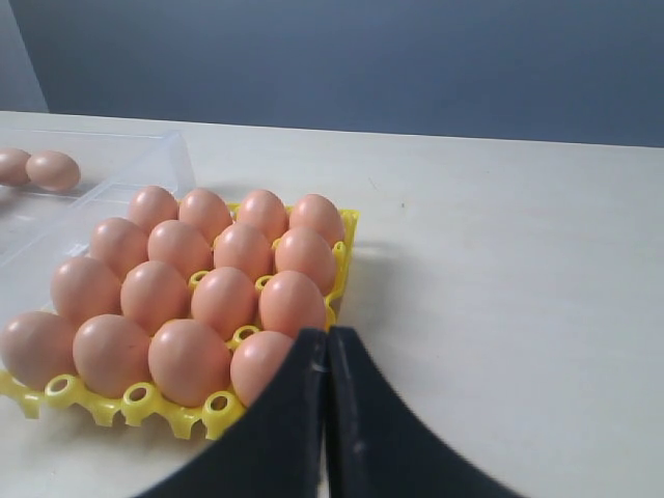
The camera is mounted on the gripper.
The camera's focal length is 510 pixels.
<question>What's the distance from my viewpoint to the spot at (82, 459)?
A. 0.285 metres
B. 0.158 metres</question>
<answer>A</answer>
<question>please estimate depth for the spot at (492, 342)
A. 0.335 metres
B. 0.184 metres</question>
<answer>A</answer>
<question>The spot at (32, 432): more than 0.12 metres from the lens or not?
A. Yes
B. No</question>
<answer>A</answer>
